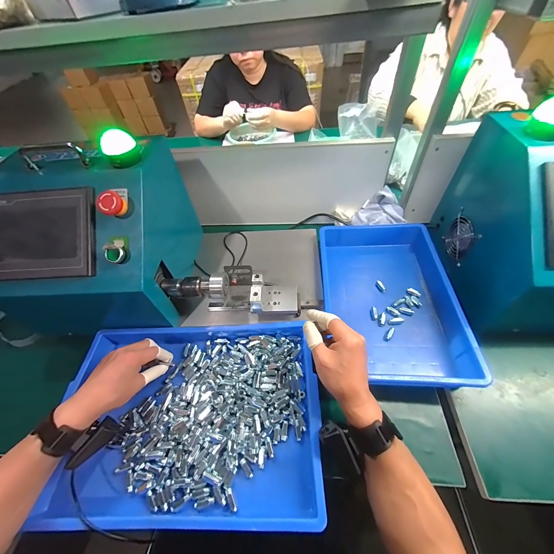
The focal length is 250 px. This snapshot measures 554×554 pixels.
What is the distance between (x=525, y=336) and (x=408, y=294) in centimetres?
20.5

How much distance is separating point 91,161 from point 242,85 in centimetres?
91.8

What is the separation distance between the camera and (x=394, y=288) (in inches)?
21.90

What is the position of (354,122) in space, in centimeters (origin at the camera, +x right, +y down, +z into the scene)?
(28.7, -57.5, 93.9)

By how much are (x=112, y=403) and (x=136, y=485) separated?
0.129m

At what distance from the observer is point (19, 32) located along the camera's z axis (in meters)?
0.353

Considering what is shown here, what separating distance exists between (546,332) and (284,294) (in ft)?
1.585

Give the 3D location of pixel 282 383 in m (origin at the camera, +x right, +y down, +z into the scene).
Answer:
(0.009, 0.188, 0.443)

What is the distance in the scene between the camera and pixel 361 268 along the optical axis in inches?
24.07

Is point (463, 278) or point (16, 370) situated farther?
point (16, 370)

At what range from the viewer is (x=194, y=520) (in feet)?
1.109

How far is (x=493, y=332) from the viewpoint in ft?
1.505

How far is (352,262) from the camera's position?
2.051 ft

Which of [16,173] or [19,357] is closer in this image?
[16,173]

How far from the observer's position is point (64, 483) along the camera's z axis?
0.394 meters

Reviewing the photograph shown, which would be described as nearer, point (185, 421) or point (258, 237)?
point (185, 421)

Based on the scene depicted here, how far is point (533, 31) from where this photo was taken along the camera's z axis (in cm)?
163.1

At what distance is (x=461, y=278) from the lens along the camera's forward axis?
51.6cm

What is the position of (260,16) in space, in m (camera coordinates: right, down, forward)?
(-0.023, -0.354, 0.343)

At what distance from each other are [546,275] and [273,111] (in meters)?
0.920

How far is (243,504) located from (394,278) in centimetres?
50.2

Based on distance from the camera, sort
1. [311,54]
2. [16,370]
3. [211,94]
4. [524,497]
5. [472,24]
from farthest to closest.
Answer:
[311,54] → [211,94] → [16,370] → [472,24] → [524,497]

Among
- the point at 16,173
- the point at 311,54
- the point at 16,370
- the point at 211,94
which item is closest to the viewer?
the point at 16,173
